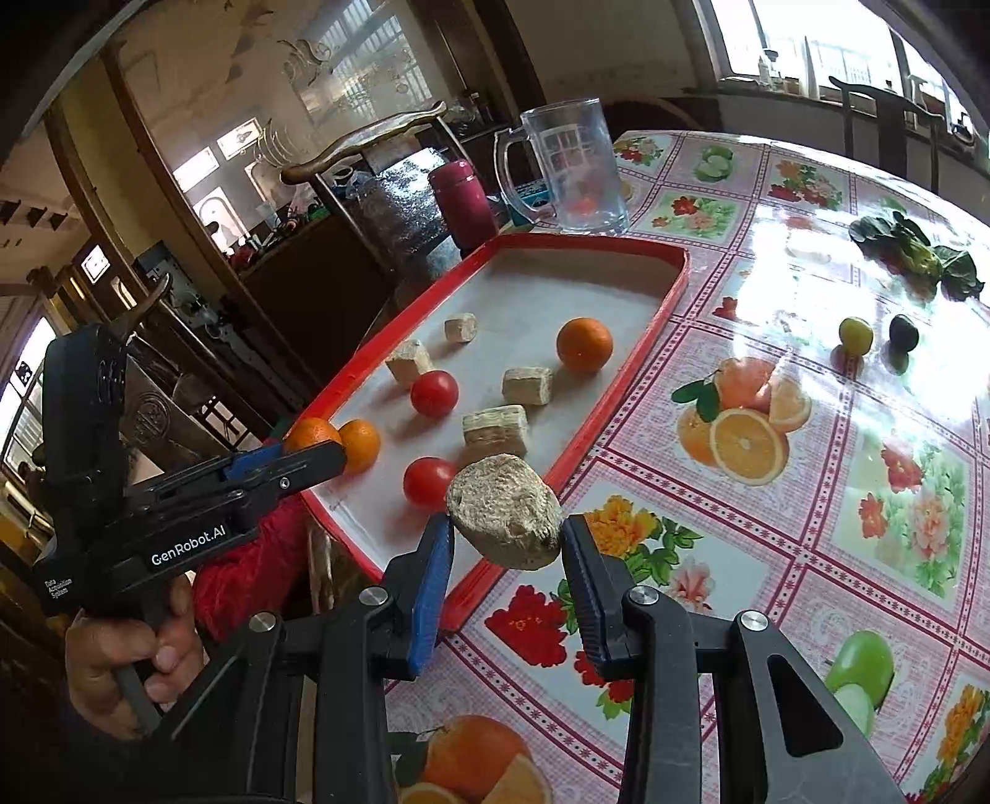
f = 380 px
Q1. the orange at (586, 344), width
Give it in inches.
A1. 1.4

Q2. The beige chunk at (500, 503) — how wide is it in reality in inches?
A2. 1.1

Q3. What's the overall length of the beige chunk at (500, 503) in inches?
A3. 1.6

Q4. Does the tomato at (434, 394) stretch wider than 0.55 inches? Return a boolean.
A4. true

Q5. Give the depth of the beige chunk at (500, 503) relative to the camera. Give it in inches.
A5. 4.4

